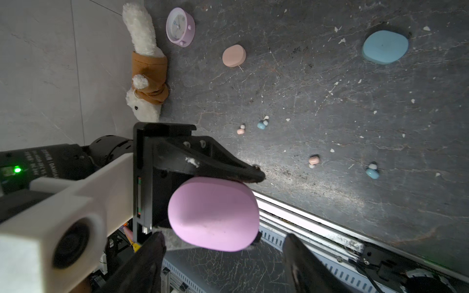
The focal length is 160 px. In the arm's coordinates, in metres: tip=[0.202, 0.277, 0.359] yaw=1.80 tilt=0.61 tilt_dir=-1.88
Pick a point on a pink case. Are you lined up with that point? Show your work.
Pink case: at (212, 206)
Going straight down, the gripper lands at: (231, 229)
Error right in the picture ~ -0.011 m
Error up in the picture ~ 0.013 m
Picture right, in the arm's axes = (cos(yaw), sin(yaw)) = (cos(1.80), sin(1.80)) = (-0.227, 0.974)
Picture up, in the arm's axes = (-sin(yaw), cos(yaw)) = (-0.974, -0.227)
Move = error right * picture right + error up * picture up = -0.011 * (-0.227, 0.974) + 0.013 * (-0.974, -0.227) = (-0.010, -0.014) m
Target = tip + move = (0.202, 0.277) + (-0.010, -0.014) = (0.192, 0.263) m
Length of the move = sqrt((-0.010)**2 + (-0.014)**2) = 0.017 m
Lined up (within 0.02 m)? 0.017 < 0.02, so yes
